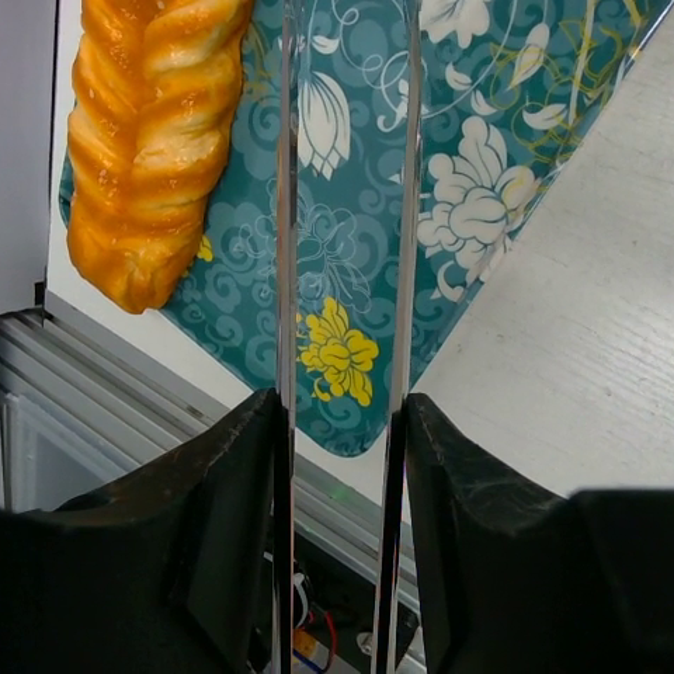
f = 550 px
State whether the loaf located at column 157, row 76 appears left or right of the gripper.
left
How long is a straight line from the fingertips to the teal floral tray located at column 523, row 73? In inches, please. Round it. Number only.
7
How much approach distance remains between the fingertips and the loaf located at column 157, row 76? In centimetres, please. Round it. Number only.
19
